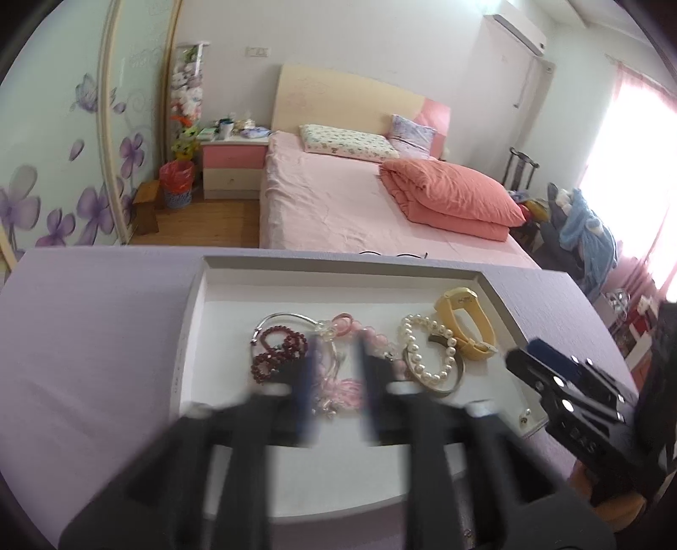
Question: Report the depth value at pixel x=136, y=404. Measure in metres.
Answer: Pixel x=136, y=404 sits about 0.131 m away.

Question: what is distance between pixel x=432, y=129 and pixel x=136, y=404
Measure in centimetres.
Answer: Approximately 240.0 cm.

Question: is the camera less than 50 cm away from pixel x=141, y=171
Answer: nope

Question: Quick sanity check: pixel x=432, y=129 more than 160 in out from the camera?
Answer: nope

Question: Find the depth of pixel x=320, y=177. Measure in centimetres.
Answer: The depth is 124.3 cm.

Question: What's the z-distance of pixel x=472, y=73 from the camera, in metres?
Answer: Somewhere near 1.604 m.

